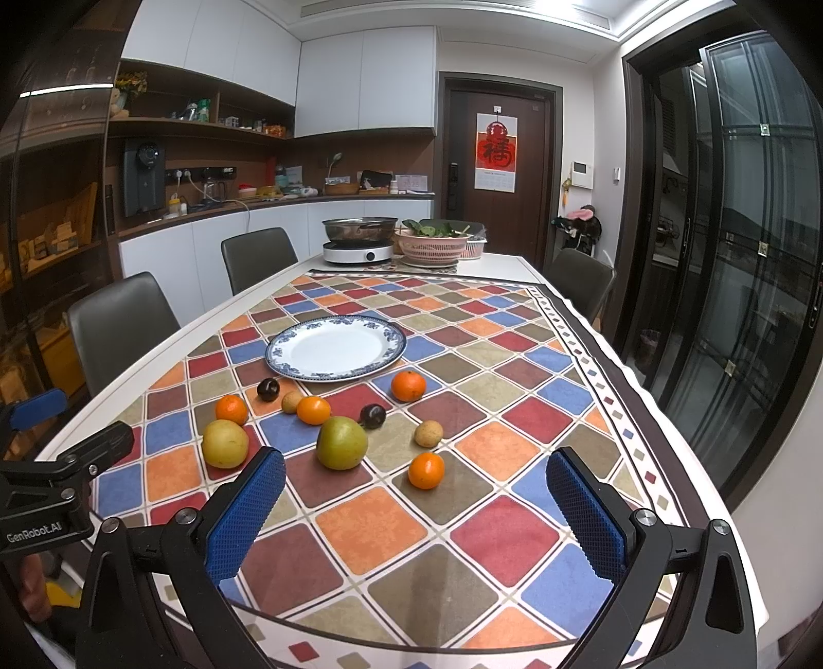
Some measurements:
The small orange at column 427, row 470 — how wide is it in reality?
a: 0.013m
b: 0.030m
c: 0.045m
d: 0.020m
b
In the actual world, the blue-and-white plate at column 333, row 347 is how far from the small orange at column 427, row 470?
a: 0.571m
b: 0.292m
b
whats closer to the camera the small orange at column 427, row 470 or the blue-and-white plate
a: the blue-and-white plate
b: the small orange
b
